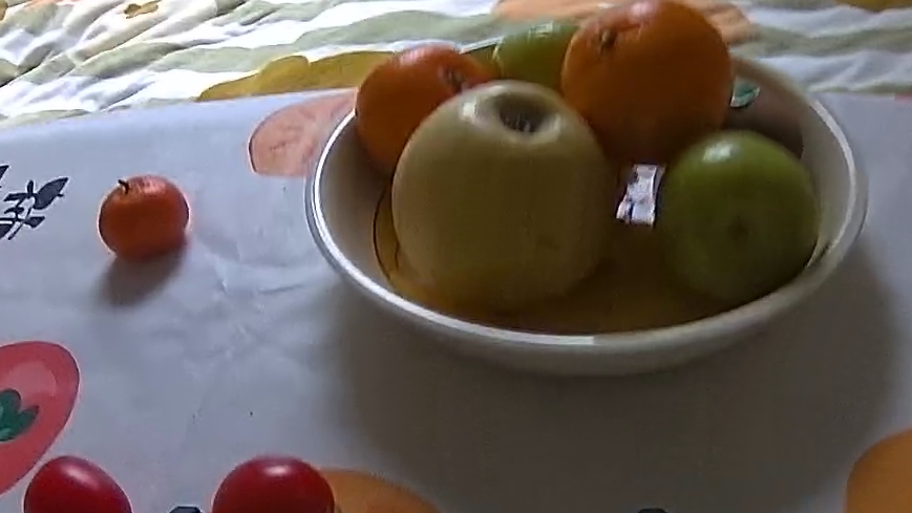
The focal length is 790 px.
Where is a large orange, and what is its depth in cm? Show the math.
Pixel: (417, 80)
Endpoints: (360, 141), (458, 49)
Apparent size = √((458 - 360)² + (141 - 49)²) = 134 px
Physical size ≈ 5.2 cm
Distance = focal length × physical size / apparent size = 790 × 5.2 / 134 = 30.7 cm
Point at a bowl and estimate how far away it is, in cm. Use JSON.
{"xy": [341, 198], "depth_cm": 28.4}
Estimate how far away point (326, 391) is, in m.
0.256
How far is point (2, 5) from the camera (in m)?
1.208
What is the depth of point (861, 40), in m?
0.700
